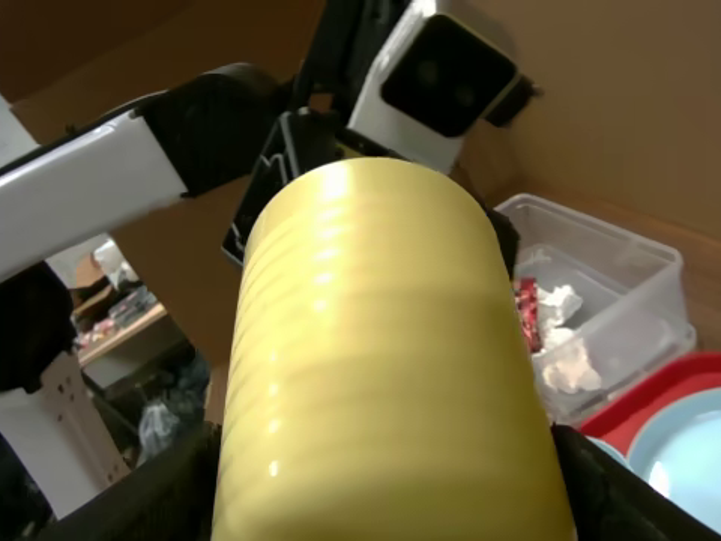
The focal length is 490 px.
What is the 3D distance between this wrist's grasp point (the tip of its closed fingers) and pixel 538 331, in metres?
0.533

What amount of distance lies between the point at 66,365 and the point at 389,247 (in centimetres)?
39.9

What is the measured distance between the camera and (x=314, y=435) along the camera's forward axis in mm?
72

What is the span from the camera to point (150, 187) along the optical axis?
11.41 inches

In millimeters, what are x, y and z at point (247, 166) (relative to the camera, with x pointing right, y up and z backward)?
(-63, 59, -277)

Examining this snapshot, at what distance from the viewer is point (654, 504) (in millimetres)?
61

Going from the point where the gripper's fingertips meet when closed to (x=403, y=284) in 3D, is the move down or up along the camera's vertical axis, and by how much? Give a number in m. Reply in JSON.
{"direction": "up", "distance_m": 0.032}

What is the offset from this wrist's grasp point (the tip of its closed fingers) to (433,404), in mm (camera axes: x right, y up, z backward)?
(7, 14, 21)

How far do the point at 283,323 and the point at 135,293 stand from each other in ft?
9.578

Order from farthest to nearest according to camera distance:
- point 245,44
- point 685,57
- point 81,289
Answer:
1. point 81,289
2. point 245,44
3. point 685,57

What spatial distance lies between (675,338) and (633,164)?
281 mm

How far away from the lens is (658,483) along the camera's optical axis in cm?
39.2

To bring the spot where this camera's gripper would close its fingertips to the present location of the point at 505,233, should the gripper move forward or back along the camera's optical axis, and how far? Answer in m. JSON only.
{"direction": "forward", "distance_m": 0.117}

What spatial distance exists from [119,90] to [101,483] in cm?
59.6

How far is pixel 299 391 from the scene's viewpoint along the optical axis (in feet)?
0.254

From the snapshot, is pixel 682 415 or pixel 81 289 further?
pixel 81 289

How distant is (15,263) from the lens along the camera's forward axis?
31.8 cm

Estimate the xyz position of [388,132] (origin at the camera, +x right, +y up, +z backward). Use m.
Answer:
(0.012, 0.058, -0.206)

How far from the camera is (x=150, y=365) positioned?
2.616 m

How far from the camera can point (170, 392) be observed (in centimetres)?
250.4

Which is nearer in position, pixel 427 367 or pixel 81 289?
pixel 427 367

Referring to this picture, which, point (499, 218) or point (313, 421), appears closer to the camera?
point (313, 421)

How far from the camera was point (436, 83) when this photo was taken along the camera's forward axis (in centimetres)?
18.9

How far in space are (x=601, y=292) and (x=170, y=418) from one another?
85.47 inches

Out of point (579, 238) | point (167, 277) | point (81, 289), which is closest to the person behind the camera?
point (579, 238)

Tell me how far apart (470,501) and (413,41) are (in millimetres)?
162

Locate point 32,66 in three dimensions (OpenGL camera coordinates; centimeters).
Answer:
(-48.1, 29.9, -73.3)
